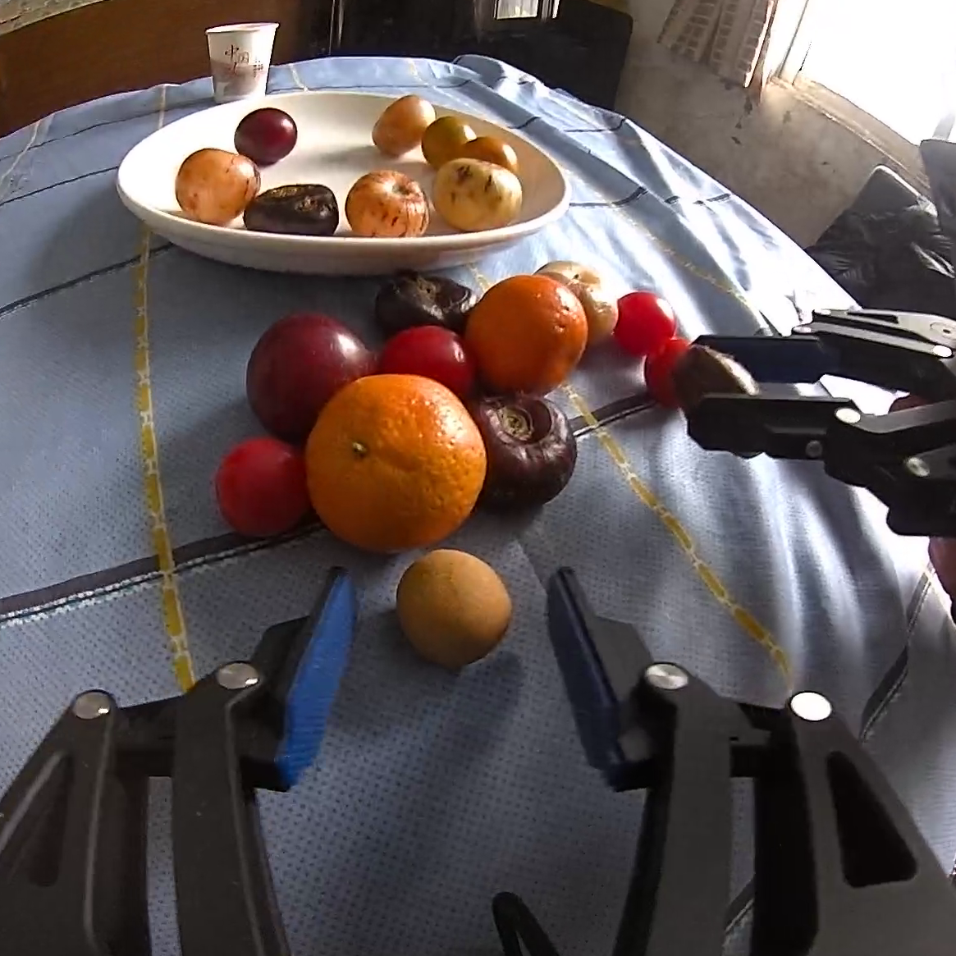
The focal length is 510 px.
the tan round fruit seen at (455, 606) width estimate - 0.03 meters.
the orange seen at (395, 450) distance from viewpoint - 0.12 meters.
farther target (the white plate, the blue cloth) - The white plate.
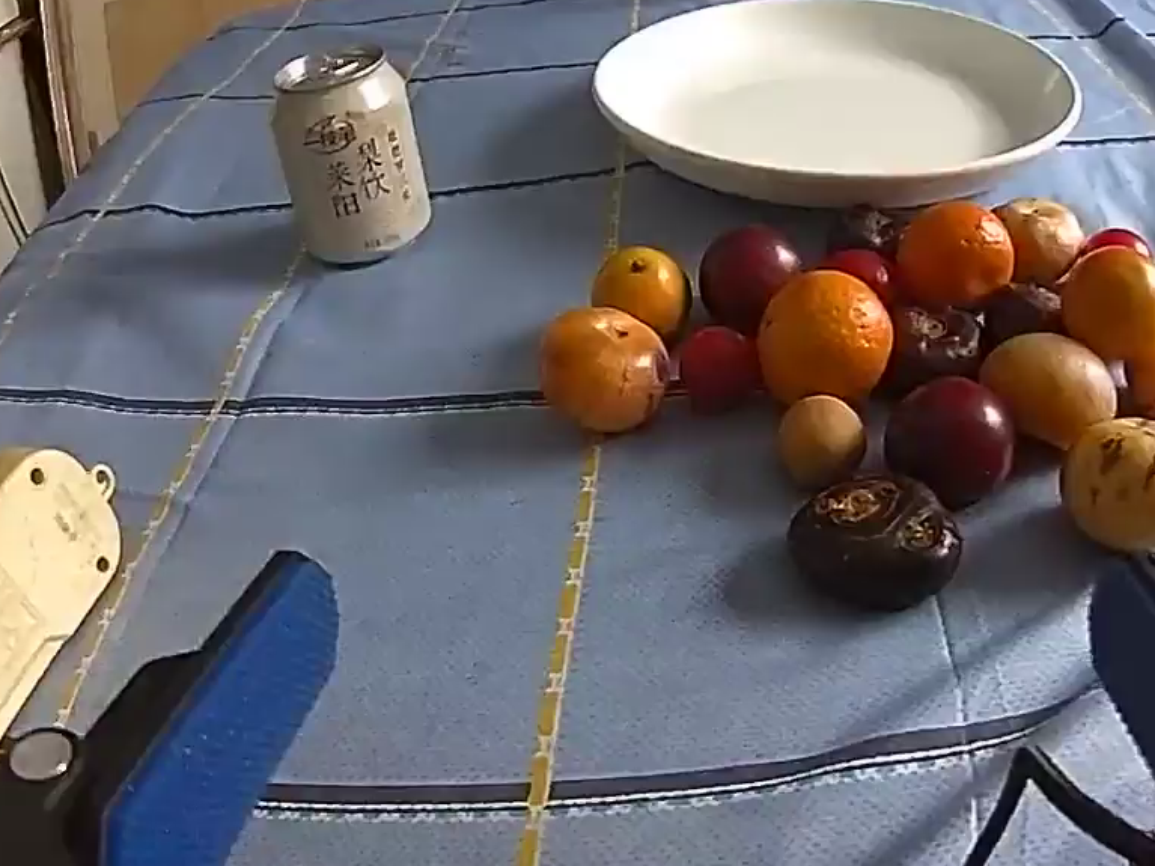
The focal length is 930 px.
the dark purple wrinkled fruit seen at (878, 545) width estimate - 0.05 meters.
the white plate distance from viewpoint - 0.52 meters.
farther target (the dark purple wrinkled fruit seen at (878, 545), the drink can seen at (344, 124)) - The drink can.
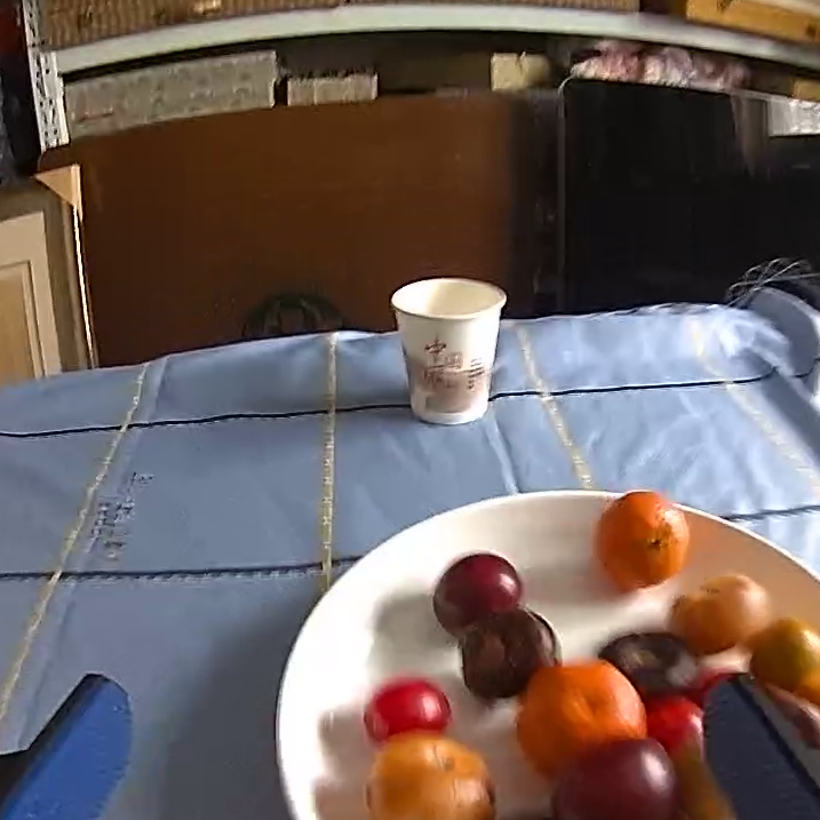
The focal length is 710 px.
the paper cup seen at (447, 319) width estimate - 0.06 meters.
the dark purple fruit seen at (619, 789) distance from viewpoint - 0.19 meters.
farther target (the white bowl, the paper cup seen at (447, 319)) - The paper cup.
